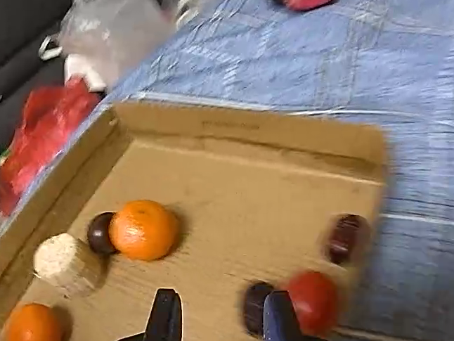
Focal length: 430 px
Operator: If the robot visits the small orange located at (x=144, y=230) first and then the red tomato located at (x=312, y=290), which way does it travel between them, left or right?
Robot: right
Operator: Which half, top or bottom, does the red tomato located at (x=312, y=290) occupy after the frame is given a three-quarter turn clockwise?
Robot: top
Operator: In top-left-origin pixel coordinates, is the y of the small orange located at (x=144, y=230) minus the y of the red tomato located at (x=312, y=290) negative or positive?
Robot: negative
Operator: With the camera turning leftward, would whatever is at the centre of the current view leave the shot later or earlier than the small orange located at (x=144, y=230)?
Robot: earlier
